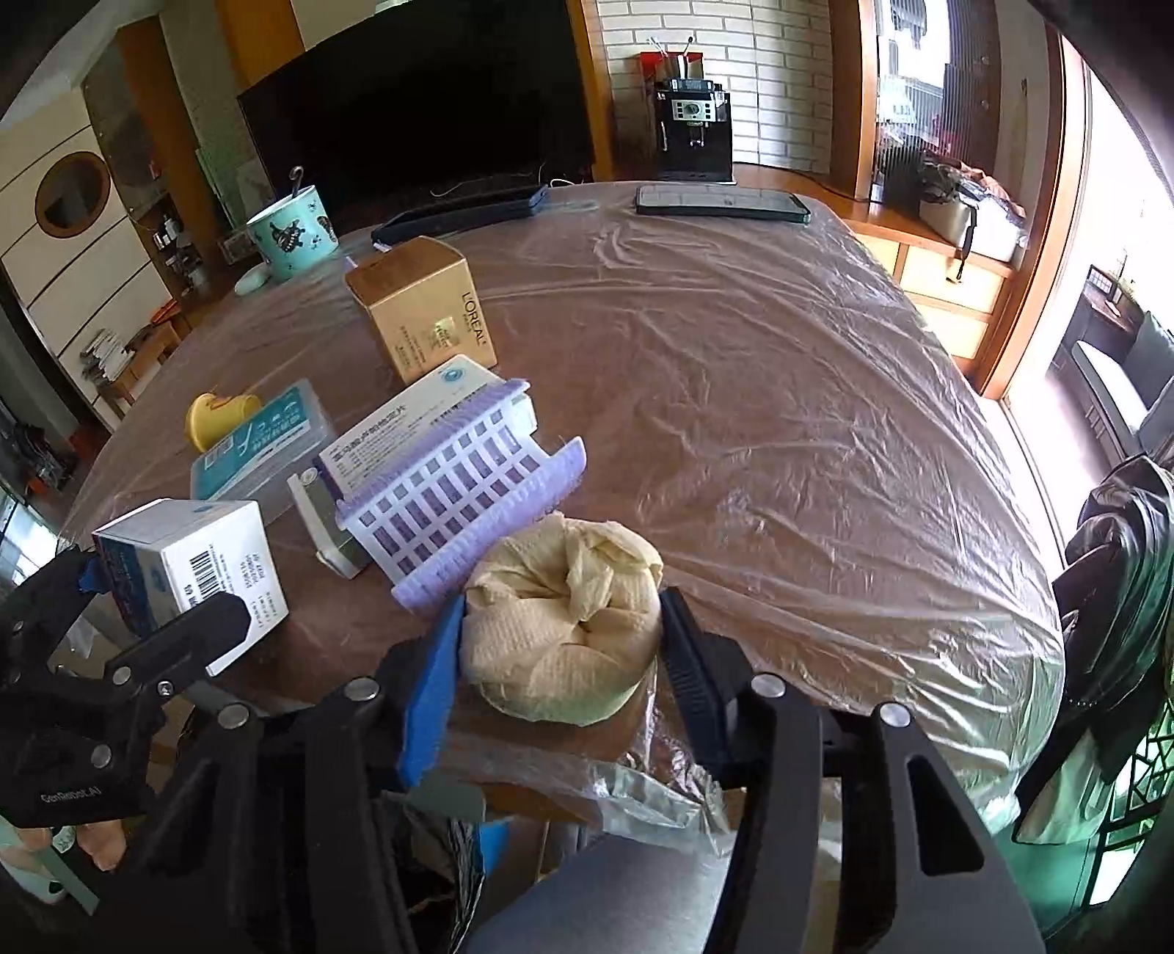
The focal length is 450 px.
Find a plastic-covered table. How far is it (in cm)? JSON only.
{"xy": [771, 412], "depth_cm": 16.2}
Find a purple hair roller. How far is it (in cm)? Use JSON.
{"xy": [463, 507], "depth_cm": 14.5}
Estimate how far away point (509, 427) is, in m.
0.15
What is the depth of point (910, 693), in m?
0.09
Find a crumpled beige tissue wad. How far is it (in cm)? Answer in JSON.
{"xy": [566, 632], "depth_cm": 10.4}
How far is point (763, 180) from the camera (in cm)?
110.0
